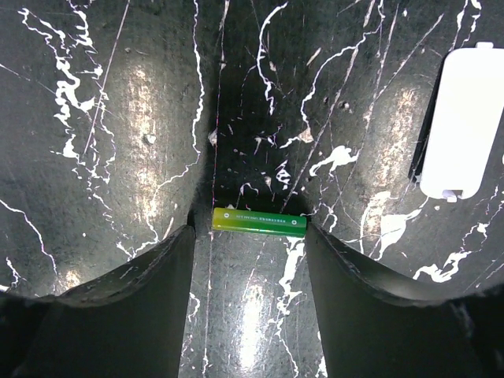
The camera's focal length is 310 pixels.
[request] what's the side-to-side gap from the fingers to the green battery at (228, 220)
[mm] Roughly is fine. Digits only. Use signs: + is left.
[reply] 10
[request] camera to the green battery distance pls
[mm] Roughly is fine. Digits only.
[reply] 142
